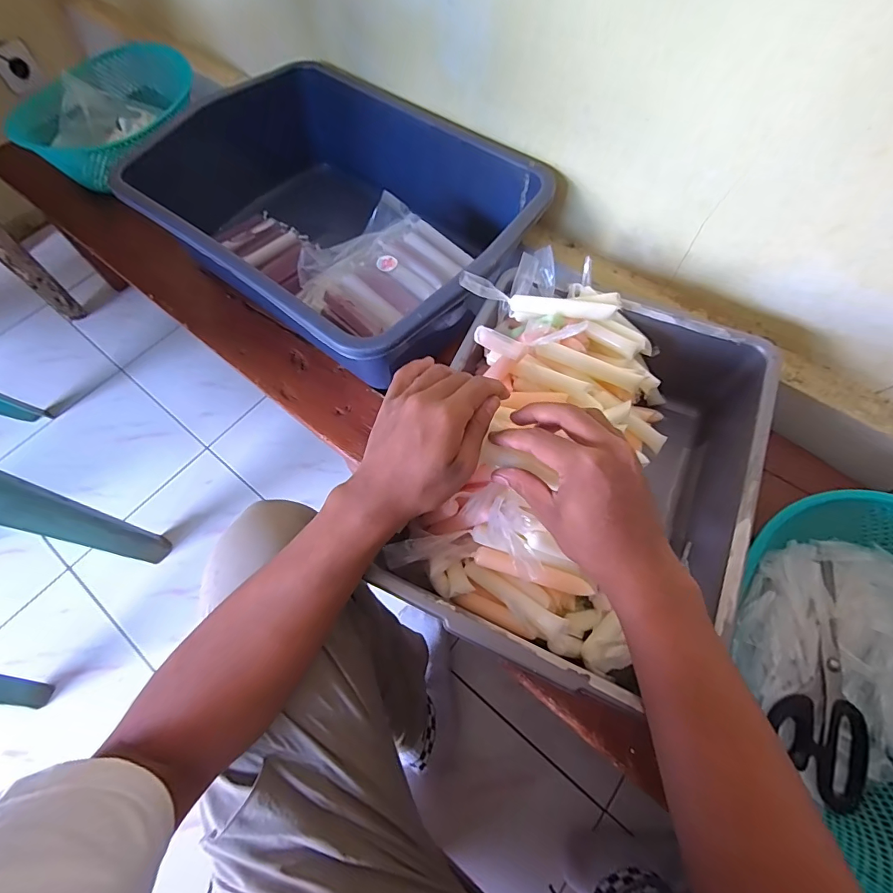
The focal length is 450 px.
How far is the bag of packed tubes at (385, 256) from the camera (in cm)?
54.4
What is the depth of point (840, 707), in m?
0.402
